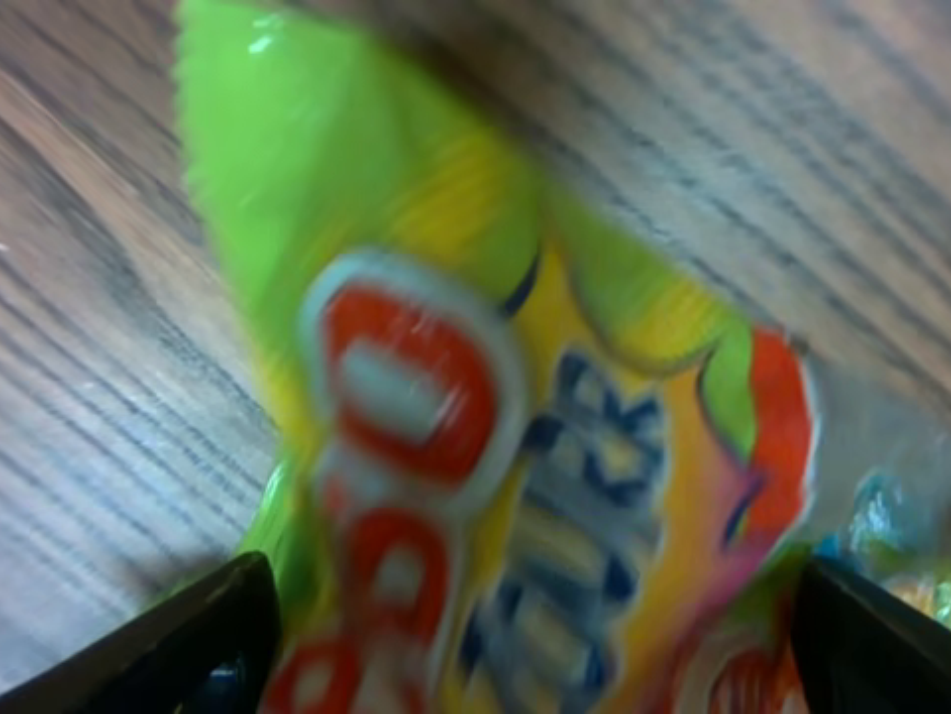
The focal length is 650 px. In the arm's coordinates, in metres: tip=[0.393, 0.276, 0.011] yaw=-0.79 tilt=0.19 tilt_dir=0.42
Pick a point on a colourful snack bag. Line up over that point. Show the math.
Colourful snack bag: at (573, 445)
Where the gripper would land: (527, 570)
Gap right in the image: about 0.007 m
Gap up in the image: about 0.020 m
Image right, in the arm's axes = (cos(yaw), sin(yaw)) = (cos(-0.79), sin(-0.79)) = (0.704, -0.710)
Image up, in the arm's axes = (-sin(yaw), cos(yaw)) = (0.710, 0.704)
Move = gap right * image right + gap up * image up = 0.007 * (0.704, -0.710) + 0.020 * (0.710, 0.704) = (0.019, 0.009) m
New position = tip + move = (0.393, 0.276) + (0.019, 0.009) = (0.412, 0.285) m
Length of the move = sqrt(0.019^2 + 0.009^2) = 0.021 m
Lined up to begin with (within 0.02 m)? 0.021 >= 0.02, so no
